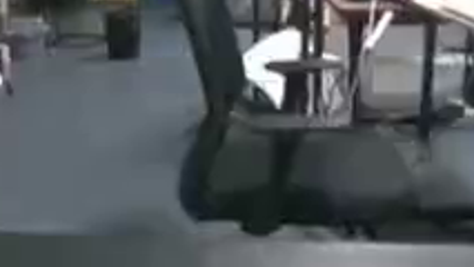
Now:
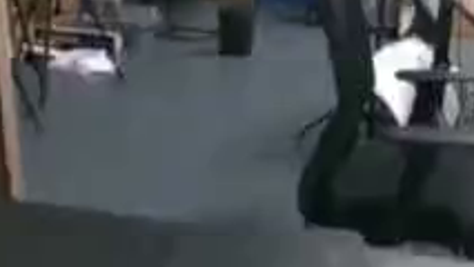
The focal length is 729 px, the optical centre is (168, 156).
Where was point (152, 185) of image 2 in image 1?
[45, 196]
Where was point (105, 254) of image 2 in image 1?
out of view
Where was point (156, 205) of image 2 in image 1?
[51, 216]
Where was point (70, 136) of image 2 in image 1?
out of view
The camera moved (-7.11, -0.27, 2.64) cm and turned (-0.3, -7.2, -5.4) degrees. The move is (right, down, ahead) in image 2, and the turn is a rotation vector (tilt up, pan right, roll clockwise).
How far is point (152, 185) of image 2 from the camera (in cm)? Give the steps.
Match in image 1: (45, 196)
Lens distortion: small
Without the rotation = (45, 196) rotated by (0.3, 7.2, 5.4) degrees = (135, 184)
Shift in x = 135 − 152 = -17 px
Pixels from centre = 135 − 168 = -33 px
Depth = (focal length × move right − pixels from centre × move ahead) / shift = (729 × (-7.11) − (-33) × 2.64) / (-17) = (-5183.19 − (-87.12)) / (-17) = -5096.07 / (-17) = 299.8 cm
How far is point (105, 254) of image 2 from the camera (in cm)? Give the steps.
Match in image 1: out of view, so can't triangulate
Estimated depth ≈ 59.3 cm
